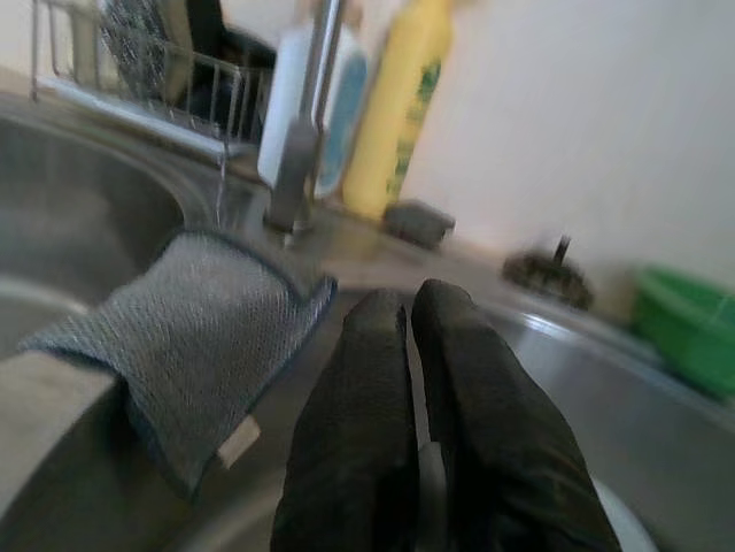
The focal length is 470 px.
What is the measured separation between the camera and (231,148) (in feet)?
1.29

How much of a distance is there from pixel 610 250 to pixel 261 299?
1.024ft

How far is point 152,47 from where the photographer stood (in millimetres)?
376

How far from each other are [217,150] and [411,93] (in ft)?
0.55

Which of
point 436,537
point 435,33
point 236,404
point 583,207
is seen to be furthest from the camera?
point 583,207

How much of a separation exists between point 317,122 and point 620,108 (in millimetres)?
246

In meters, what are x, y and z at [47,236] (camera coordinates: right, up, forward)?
(-0.284, 0.030, 0.409)

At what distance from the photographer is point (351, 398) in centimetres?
6.2

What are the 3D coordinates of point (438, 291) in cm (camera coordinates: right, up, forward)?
(1.4, -0.4, 9.3)

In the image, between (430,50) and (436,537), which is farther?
(430,50)

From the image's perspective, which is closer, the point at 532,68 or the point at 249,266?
the point at 249,266

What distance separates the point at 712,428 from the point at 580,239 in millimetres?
175

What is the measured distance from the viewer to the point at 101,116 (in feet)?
1.37

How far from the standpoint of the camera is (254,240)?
284mm

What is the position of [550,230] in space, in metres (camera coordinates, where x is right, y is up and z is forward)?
(0.163, 0.035, 0.412)

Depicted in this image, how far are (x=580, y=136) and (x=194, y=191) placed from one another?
1.035 feet

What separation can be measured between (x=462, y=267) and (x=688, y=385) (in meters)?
0.17

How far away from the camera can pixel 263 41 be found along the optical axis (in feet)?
1.31

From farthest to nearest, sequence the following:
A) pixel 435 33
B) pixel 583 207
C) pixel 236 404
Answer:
pixel 583 207 → pixel 435 33 → pixel 236 404

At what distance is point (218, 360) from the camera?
22.0cm

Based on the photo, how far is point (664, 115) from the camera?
36.5 cm

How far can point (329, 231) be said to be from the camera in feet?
1.16

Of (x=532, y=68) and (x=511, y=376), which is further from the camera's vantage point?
(x=532, y=68)
